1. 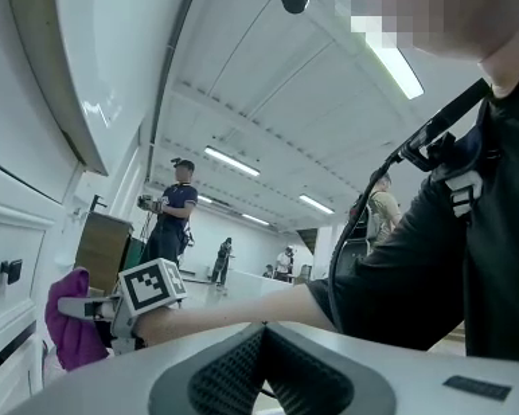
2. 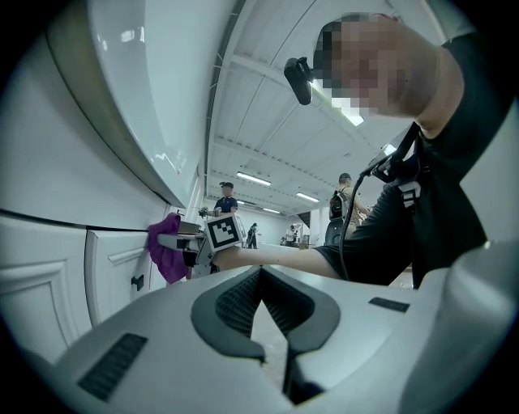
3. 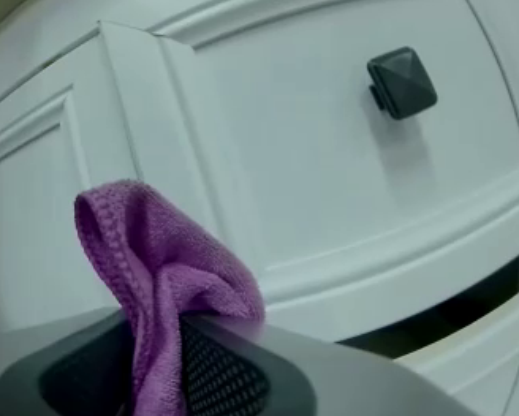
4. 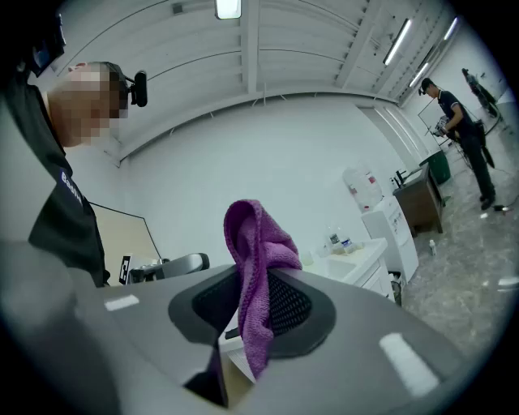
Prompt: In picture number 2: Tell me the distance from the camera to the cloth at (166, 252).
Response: 0.23 m

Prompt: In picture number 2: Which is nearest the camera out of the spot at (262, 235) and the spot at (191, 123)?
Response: the spot at (191, 123)

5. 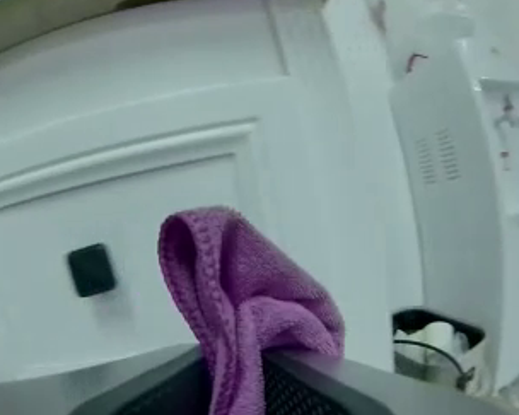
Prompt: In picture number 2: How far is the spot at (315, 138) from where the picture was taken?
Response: 2.44 m

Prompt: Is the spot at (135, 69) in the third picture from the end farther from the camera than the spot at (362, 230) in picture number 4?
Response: no

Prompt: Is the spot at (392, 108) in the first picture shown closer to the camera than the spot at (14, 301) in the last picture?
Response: no

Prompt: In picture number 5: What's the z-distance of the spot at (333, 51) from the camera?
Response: 0.20 m

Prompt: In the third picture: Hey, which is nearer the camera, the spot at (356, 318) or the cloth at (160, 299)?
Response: the cloth at (160, 299)

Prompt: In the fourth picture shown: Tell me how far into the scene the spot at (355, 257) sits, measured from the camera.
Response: 0.59 m

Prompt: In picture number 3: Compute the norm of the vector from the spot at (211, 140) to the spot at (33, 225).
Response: 0.15 m

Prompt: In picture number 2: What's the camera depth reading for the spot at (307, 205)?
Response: 5.39 m

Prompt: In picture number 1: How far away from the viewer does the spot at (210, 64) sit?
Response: 2.41 m

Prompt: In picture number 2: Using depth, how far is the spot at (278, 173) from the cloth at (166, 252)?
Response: 4.17 m

